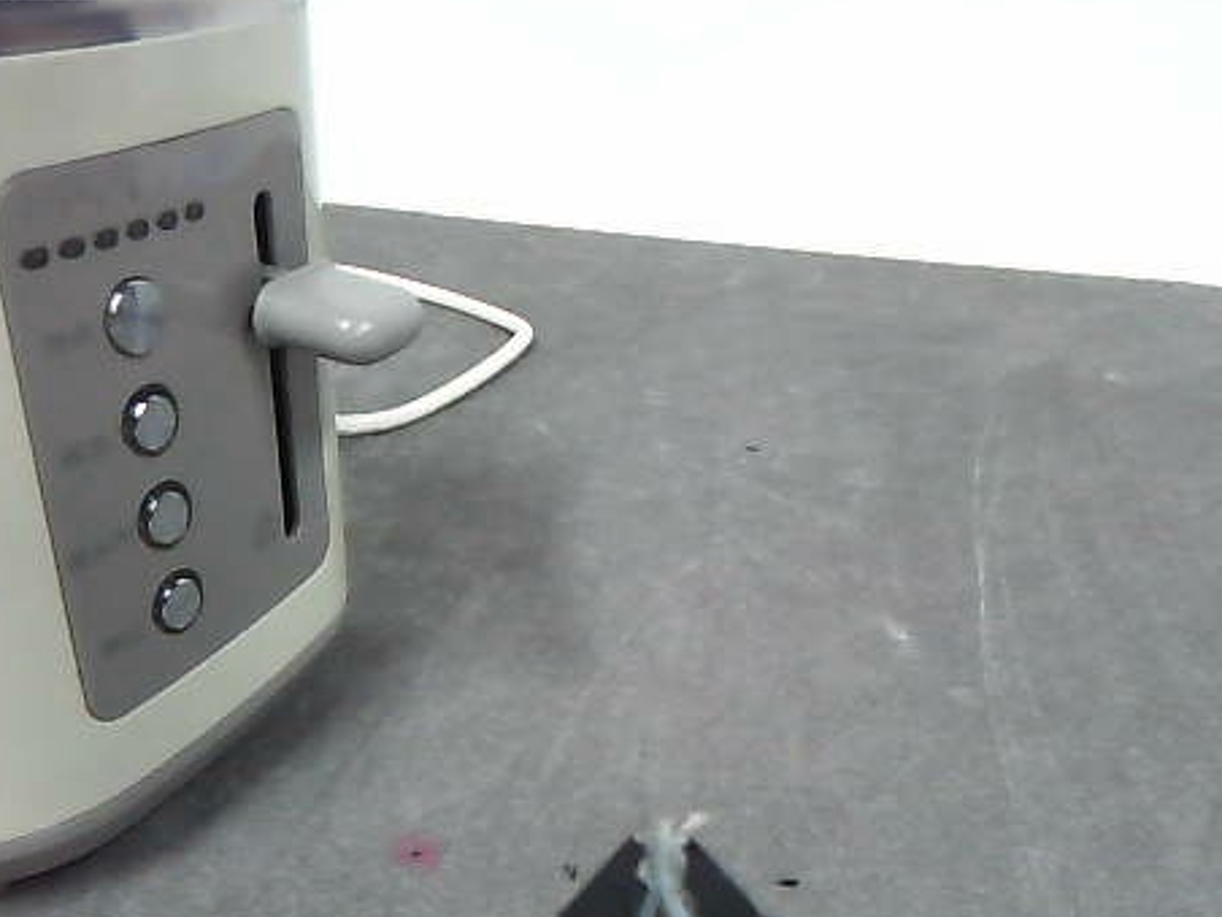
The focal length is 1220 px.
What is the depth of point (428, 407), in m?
0.499
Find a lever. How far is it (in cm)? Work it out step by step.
Location: (325, 307)
Edge pixels: (258, 296), (417, 328)
Size in pixels = √((417 - 258)² + (328 - 296)²) = 162 px
Physical size ≈ 3.2 cm
Depth = focal length × physical size / size in pixels = 1220 × 3.2 / 162 = 24.1 cm
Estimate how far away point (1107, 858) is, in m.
0.314
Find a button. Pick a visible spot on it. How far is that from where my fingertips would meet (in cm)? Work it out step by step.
Where the fingertips would meet: at (679, 861), depth ≈ 13.4 cm
Button: at (133, 317), depth ≈ 22.7 cm
Forward = object depth - fingertip depth = 22.7 - 13.4 = 9.3 cm
Right of the fingertips ≈ -10.1 cm
Down from the fingertips ≈ -8.3 cm
Distance = √(forward² + right² + down²) = √(9.3² + (-10.1)² + (-8.3)²) = 16.0 cm
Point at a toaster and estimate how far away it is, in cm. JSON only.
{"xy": [74, 304], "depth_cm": 21.4}
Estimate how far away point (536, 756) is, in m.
0.326
